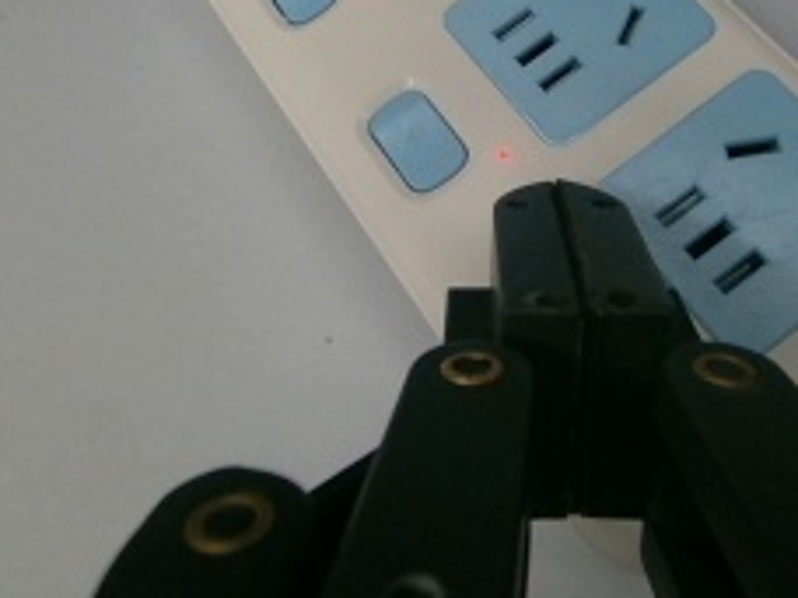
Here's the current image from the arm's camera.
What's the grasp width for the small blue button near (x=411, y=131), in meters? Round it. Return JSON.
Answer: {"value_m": 0.01}
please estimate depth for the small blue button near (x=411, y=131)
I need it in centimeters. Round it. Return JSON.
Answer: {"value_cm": 13}
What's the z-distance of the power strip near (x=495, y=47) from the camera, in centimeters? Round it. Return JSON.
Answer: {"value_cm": 13}
